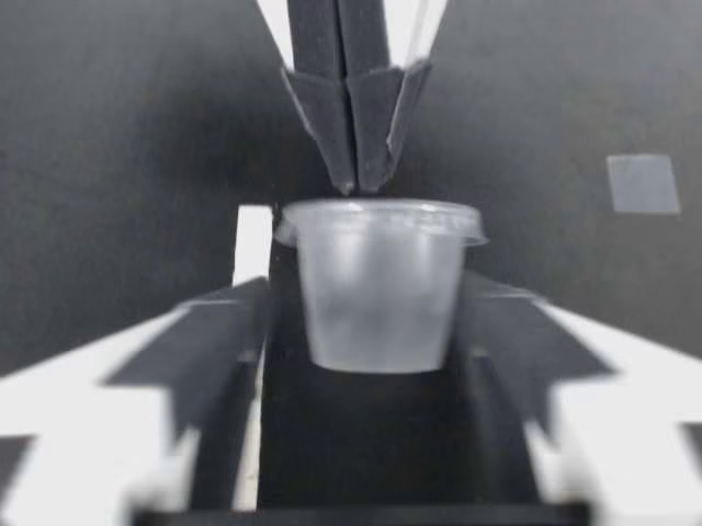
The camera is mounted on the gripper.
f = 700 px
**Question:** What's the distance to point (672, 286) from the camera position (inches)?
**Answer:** approx. 6.9 in

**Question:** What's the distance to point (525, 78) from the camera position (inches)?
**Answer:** approx. 7.7 in

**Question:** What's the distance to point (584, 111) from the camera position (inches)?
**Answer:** approx. 7.6 in

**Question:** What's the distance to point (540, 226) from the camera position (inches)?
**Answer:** approx. 7.1 in

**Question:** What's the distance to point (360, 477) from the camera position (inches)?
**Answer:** approx. 6.1 in

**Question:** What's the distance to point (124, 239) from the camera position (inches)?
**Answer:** approx. 6.7 in

